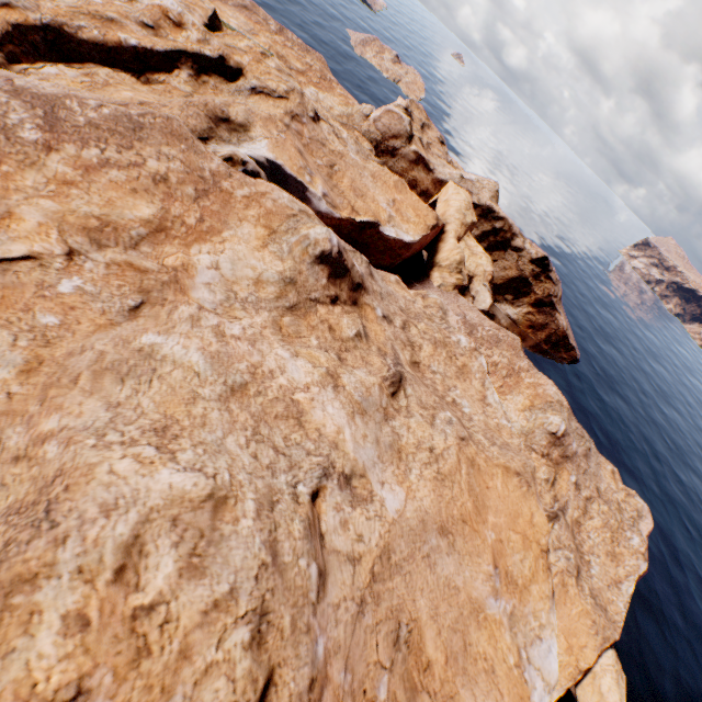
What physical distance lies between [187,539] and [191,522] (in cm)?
41

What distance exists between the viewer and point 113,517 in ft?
29.3

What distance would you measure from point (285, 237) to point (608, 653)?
121 feet

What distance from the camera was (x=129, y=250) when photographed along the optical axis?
15922mm

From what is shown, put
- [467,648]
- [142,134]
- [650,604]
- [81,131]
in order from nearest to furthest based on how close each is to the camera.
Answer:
[467,648], [81,131], [142,134], [650,604]

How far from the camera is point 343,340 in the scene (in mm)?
20391

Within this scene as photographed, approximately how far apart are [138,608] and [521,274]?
6061 cm

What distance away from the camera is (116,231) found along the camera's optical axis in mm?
15773

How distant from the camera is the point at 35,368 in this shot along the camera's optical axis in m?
11.4

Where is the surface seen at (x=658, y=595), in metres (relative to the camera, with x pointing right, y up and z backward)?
(35.97, -28.53, -41.03)

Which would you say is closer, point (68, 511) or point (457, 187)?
point (68, 511)

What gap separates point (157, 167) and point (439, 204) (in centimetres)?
3847

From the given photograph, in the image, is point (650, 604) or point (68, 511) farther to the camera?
point (650, 604)

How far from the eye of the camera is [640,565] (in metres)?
29.6

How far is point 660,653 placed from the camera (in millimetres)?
36000

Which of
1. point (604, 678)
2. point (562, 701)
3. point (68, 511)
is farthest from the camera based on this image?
point (562, 701)

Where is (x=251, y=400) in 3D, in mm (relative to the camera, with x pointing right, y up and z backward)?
(-4118, -2071, -14562)

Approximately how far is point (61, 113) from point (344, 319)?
16558 mm

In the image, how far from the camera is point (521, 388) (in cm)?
3484

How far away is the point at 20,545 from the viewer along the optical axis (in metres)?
7.97

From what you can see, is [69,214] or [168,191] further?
[168,191]

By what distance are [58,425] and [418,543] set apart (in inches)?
545

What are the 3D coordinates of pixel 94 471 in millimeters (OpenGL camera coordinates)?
(-6983, -3275, -9570)
